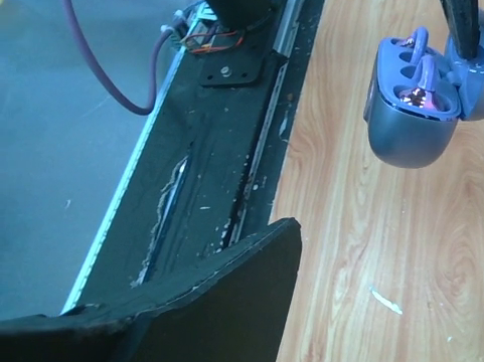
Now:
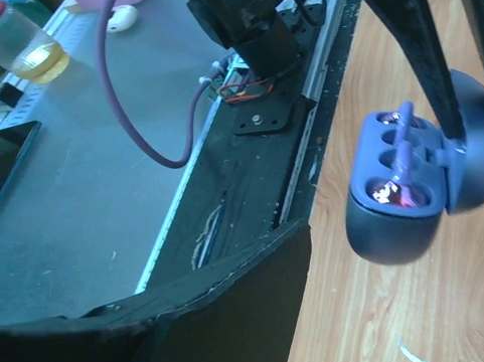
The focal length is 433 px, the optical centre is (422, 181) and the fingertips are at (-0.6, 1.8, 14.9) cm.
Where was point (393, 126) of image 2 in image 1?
[408, 49]
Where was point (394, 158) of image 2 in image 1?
[417, 71]
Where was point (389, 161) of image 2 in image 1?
[410, 74]
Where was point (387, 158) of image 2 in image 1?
[408, 72]
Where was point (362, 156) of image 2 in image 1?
[384, 69]
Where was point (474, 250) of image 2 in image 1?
[444, 203]
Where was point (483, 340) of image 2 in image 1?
[451, 284]
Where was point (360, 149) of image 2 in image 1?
[380, 64]
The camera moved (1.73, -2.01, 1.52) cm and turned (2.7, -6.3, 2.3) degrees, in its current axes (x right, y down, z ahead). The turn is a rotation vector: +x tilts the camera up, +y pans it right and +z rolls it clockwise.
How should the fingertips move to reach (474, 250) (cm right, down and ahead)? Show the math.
Same point in image 1: (444, 203)
Lens distortion: small
Without the rotation = (444, 203) rotated by (-2.7, 6.3, -2.3) degrees = (494, 222)
Shift in y = 222 - 250 = -28 px
Pixels from centre = 222 - 181 = 41 px
Depth = (focal length * move down - pixels from centre * move ahead) / shift = (433 * (-2.01) - 41 * 1.52) / (-28) = (-870.33 - 62.32) / (-28) = -932.65 / (-28) = 33.3 cm
Right of the camera = (x - centre x) * depth / focal length = (474 - 422) * 33.3 / 433 = 4.0 cm
Down from the camera = (y - centre y) * depth / focal length = (250 - 181) * 33.3 / 433 = 5.3 cm
From the fingertips = (right, down, depth) - fingertips = (4.0, 5.3, 33.3) - (-0.6, 1.8, 14.9) = (4.6, 3.5, 18.4) cm
Between the fingers? no
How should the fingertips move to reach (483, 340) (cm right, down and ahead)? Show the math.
Same point in image 1: (451, 284)
Lens distortion: small
Without the rotation = (451, 284) rotated by (-2.7, 6.3, -2.3) degrees = (505, 305)
Shift in y = 305 - 340 = -35 px
Pixels from centre = 305 - 181 = 124 px
Depth = (focal length * move down - pixels from centre * move ahead) / shift = (433 * (-2.01) - 124 * 1.52) / (-35) = (-870.33 - 188.48) / (-35) = -1058.81 / (-35) = 30.3 cm
Right of the camera = (x - centre x) * depth / focal length = (483 - 422) * 30.3 / 433 = 4.3 cm
Down from the camera = (y - centre y) * depth / focal length = (340 - 181) * 30.3 / 433 = 11.1 cm
From the fingertips = (right, down, depth) - fingertips = (4.3, 11.1, 30.3) - (-0.6, 1.8, 14.9) = (4.9, 9.3, 15.4) cm
Between the fingers? no
